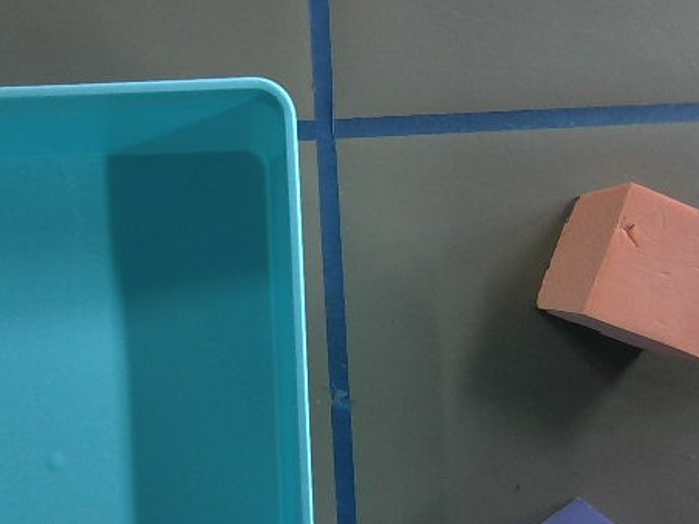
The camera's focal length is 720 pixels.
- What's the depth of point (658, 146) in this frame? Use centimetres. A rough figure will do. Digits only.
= 38
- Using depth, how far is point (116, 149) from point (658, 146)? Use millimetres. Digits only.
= 274
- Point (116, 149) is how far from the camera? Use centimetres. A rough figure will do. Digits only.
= 34
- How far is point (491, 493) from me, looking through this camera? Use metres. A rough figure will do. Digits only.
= 0.37
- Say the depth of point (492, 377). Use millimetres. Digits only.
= 374
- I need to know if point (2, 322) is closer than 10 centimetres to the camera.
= no
